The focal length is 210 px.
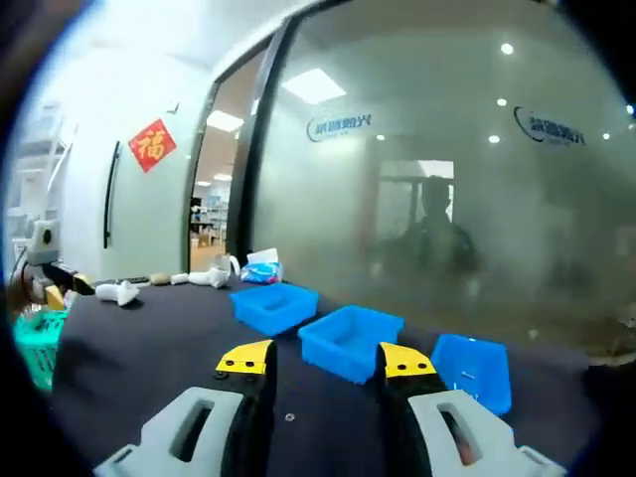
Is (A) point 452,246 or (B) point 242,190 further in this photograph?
(B) point 242,190

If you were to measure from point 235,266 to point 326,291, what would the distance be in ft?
1.154

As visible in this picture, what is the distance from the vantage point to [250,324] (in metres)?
0.370

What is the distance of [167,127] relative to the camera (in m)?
1.107

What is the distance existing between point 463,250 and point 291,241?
533 millimetres

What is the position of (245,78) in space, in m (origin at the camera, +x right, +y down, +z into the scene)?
(-0.612, -1.256, 1.112)

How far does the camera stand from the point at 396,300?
1.664 feet

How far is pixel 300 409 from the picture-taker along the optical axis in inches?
7.37

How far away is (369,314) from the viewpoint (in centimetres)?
38.8

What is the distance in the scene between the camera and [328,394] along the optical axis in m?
0.221

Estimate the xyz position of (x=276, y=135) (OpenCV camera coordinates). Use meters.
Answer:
(-0.210, -0.453, 0.764)

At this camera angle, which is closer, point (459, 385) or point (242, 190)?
point (459, 385)

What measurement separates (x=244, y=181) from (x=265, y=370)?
0.865 meters

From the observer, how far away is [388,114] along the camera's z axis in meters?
0.492

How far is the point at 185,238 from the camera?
1.429 m

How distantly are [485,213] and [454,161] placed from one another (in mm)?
140

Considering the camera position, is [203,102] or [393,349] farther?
[203,102]
